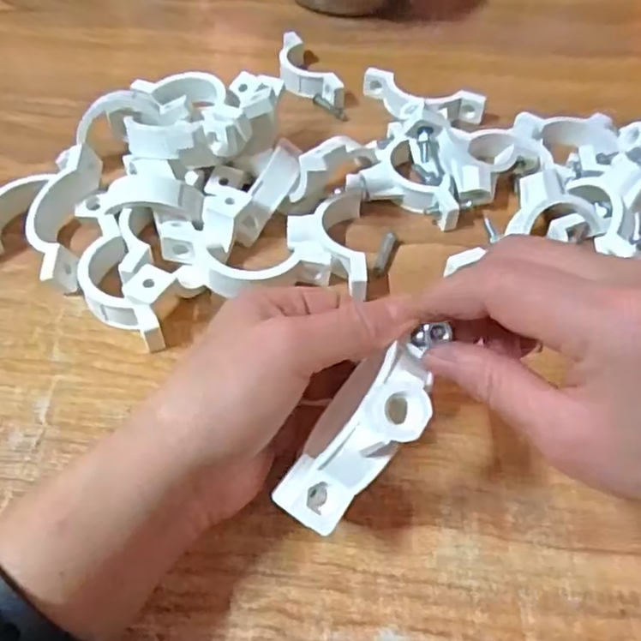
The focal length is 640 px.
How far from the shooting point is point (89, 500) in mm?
192

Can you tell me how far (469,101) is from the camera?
1.475 ft

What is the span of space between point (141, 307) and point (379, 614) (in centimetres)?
17.1

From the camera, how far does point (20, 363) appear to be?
31.0 centimetres

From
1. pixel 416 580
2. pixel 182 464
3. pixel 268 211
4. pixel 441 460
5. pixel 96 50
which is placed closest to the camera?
pixel 182 464

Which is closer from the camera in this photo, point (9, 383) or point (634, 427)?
point (634, 427)

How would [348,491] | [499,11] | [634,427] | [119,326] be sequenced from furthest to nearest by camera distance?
[499,11], [119,326], [348,491], [634,427]

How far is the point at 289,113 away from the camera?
1.507 feet

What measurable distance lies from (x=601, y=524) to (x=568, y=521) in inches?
0.53

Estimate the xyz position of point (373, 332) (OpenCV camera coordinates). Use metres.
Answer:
(0.019, 0.004, 0.227)

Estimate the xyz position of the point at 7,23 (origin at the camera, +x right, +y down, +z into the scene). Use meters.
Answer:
(-0.275, -0.260, 0.564)

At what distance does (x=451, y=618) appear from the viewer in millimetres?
238

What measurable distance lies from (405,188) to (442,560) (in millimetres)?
219

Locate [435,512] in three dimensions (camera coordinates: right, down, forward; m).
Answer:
(0.047, 0.079, 0.265)

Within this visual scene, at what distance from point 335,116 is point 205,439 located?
31.9cm

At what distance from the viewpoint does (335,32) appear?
54.3 centimetres

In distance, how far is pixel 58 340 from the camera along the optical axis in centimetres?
32.0

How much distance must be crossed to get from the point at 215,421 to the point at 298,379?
31 millimetres

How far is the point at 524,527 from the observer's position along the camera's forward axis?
0.262 metres

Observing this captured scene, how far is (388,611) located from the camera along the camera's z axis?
239 millimetres

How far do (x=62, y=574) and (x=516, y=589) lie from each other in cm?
16.3

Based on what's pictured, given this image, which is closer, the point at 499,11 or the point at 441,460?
the point at 441,460
